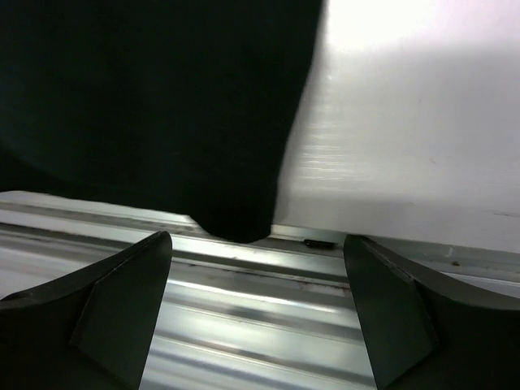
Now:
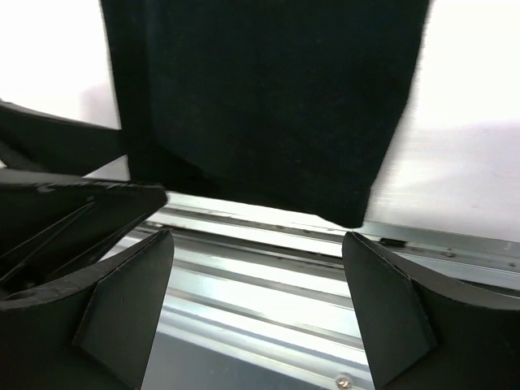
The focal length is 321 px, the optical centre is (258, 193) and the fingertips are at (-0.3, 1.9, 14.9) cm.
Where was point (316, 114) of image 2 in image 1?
[191, 89]
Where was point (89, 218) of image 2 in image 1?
out of view
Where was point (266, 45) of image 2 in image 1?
out of view
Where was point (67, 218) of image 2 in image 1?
out of view
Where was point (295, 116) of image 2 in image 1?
[165, 92]
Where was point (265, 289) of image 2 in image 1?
[178, 302]
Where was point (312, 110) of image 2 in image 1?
[185, 83]
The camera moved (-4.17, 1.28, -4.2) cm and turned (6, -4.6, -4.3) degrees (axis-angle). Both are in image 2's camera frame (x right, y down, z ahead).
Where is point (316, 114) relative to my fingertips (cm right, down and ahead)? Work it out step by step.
Match in image 1: (191, 89)
Lens distortion: small
Corrected for the turn = (191, 89) rotated by (-6, 4.6, 4.3) degrees = (225, 123)
Shift in x = 225 - 316 = -91 px
Pixels from centre = 225 - 258 = -33 px
Depth = (focal length * move right - pixels from centre * move ahead) / shift = (321 * (-4.17) - (-33) * (-4.2)) / (-91) = (-1338.57 - 138.6) / (-91) = -1477.17 / (-91) = 16.2 cm
Right of the camera = (x - centre x) * depth / focal length = (316 - 258) * 16.2 / 321 = 2.9 cm
Down from the camera = (y - centre y) * depth / focal length = (114 - 193) * 16.2 / 321 = -4.0 cm
From the fingertips = (right, down, depth) - fingertips = (2.9, -4.0, 16.2) - (-0.3, 1.9, 14.9) = (3.2, -5.9, 1.3) cm
If I closed now, would that point be between the fingertips? no
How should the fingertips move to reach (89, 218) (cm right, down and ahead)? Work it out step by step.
Match in image 1: out of view, so can't triangulate
Estimated depth: about 15.4 cm
Right of the camera = (x - centre x) * depth / focal length = (89 - 258) * 15.4 / 321 = -8.1 cm
Down from the camera = (y - centre y) * depth / focal length = (218 - 193) * 15.4 / 321 = 1.2 cm
From the fingertips = (right, down, depth) - fingertips = (-8.1, 1.2, 15.4) - (-0.3, 1.9, 14.9) = (-7.8, -0.7, 0.5) cm
If I closed now, would that point be between the fingertips? no
